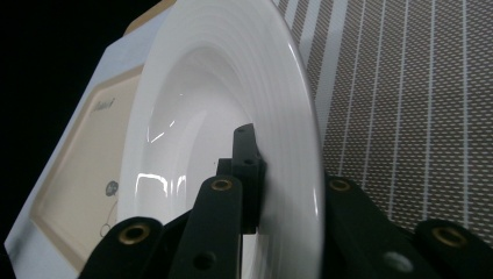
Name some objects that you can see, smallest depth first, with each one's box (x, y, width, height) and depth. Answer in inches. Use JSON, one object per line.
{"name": "gray woven placemat", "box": [274, 0, 219, 244], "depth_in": 5.2}
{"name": "beige tray", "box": [30, 66, 112, 205], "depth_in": 14.0}

